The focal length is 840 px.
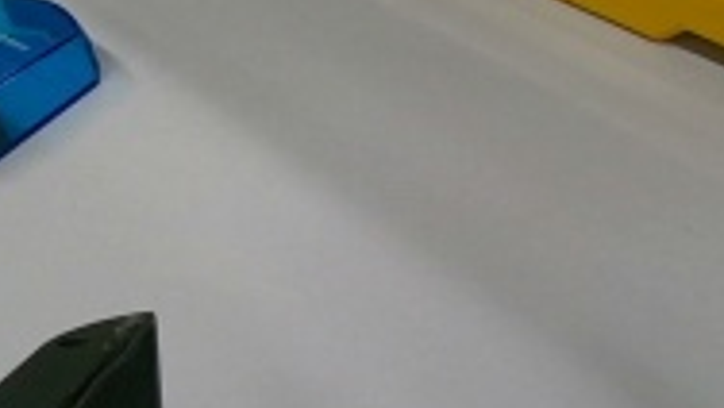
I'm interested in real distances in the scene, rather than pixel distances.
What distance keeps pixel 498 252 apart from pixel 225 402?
77mm

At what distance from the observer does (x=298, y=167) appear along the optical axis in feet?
0.786

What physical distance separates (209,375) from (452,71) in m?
0.125

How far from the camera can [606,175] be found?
8.89 inches

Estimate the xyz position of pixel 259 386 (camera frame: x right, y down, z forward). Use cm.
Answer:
(-2.3, 4.2, 18.9)

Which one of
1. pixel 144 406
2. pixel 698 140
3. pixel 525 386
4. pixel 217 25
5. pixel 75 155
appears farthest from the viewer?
pixel 217 25

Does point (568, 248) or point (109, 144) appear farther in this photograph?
point (109, 144)

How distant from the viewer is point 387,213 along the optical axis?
22.3cm

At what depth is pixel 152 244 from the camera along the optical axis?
22.4cm

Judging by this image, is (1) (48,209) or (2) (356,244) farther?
(1) (48,209)

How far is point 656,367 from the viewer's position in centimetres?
18.1

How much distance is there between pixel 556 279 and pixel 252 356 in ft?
0.248

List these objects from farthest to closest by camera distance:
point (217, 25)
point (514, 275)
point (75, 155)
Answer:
point (217, 25)
point (75, 155)
point (514, 275)

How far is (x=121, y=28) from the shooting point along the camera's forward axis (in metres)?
0.299

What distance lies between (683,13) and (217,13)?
0.153 meters

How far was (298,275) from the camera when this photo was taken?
21.1 cm

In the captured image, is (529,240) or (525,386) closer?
(525,386)

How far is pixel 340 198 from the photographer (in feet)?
0.753

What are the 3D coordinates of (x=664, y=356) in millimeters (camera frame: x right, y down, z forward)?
(68, 34, 183)

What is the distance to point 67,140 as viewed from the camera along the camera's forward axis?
0.259m

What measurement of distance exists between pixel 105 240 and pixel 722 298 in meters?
0.158

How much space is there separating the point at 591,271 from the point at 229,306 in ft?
0.293

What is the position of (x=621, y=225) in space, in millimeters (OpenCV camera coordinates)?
(67, 6, 213)
